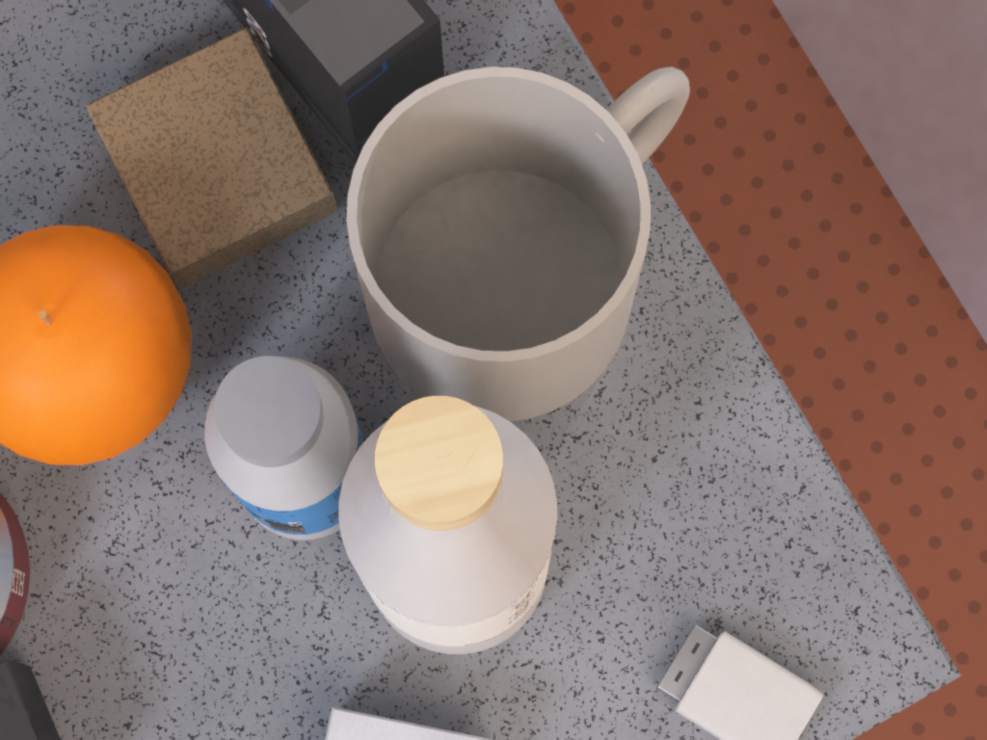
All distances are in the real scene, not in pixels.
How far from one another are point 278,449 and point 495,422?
0.07 m

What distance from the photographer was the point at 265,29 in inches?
29.61

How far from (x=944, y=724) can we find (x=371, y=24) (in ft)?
2.83

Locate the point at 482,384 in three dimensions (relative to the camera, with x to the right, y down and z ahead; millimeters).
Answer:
(-3, 5, 702)

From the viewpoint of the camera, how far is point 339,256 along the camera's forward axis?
779mm

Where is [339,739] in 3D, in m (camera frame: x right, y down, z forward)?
(-0.049, 0.117, 0.722)

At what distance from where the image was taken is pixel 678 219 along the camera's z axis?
30.75 inches

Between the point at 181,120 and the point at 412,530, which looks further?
the point at 181,120

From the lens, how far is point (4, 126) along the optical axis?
78.8 centimetres

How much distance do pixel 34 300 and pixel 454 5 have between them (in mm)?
191

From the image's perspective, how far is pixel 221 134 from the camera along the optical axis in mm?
761

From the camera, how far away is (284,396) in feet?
2.10

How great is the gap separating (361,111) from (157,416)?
11.7 centimetres

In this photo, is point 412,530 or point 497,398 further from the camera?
point 497,398

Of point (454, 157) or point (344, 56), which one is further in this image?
point (454, 157)

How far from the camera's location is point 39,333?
70.1cm

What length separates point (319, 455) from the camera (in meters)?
0.66

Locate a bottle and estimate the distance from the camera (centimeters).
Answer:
(283,443), 63.9 centimeters
